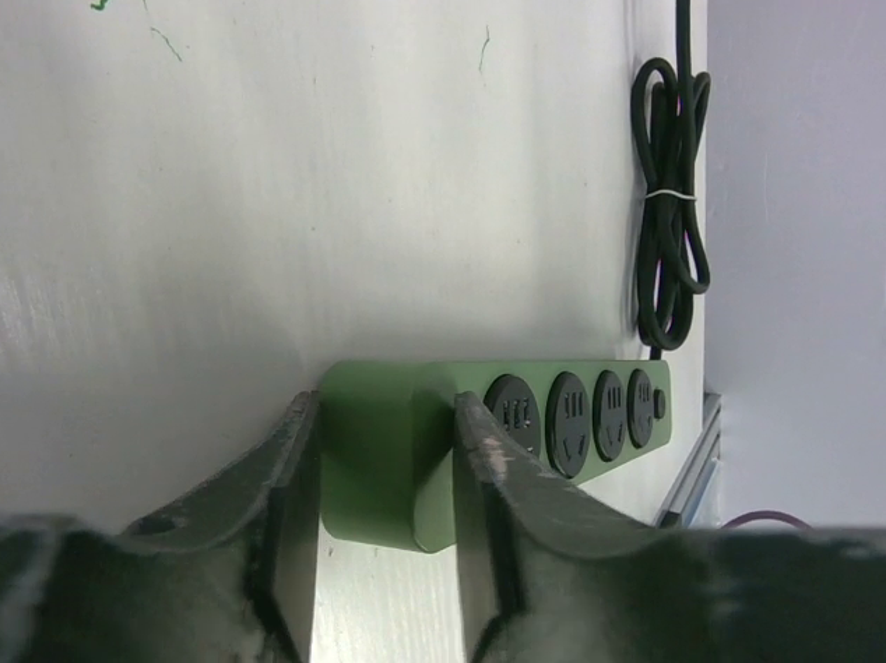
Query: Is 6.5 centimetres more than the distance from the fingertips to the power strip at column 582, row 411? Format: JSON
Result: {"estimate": false}
